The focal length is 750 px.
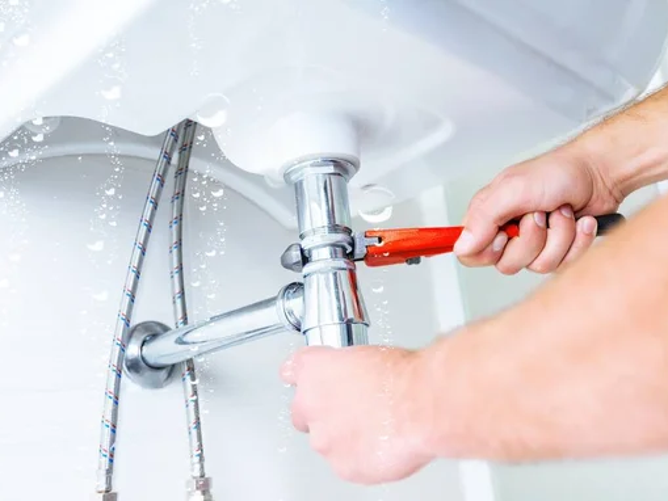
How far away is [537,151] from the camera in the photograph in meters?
0.55

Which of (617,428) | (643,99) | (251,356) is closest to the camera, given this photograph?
(617,428)

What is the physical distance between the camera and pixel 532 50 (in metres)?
0.41

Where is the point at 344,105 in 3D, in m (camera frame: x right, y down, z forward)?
(0.01, -0.08, 0.43)

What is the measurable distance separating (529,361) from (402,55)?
0.22 meters

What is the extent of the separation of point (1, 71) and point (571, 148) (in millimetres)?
354

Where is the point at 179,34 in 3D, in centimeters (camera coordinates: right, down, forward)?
(-7, -10, 35)

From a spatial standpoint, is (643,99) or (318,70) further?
(643,99)

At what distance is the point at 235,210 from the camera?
2.05 ft

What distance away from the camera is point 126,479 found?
53cm

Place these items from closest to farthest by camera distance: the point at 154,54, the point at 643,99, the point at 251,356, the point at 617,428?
1. the point at 617,428
2. the point at 154,54
3. the point at 643,99
4. the point at 251,356

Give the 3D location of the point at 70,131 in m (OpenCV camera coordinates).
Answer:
(-0.19, -0.08, 0.53)

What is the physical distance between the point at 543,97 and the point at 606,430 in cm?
29

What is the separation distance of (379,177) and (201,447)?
0.23 metres

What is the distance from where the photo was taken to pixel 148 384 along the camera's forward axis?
552 millimetres

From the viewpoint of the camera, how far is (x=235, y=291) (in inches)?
24.1

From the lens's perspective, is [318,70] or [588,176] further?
[588,176]

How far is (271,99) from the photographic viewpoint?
412mm

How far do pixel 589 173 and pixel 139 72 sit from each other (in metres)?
0.30

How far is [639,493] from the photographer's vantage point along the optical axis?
670 mm

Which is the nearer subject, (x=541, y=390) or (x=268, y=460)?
(x=541, y=390)

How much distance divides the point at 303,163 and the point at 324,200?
0.03m

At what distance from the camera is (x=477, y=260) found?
1.54ft
